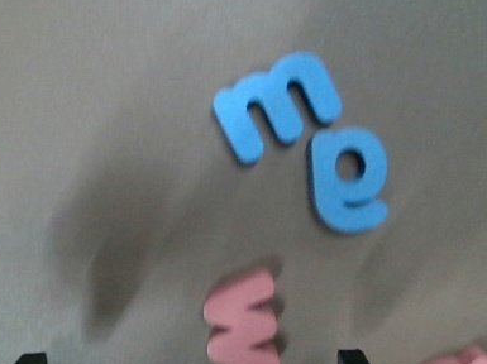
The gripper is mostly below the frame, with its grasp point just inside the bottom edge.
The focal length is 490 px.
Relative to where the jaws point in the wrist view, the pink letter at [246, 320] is 1.1 centimeters up.
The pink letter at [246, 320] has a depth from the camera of 16.7 centimeters.
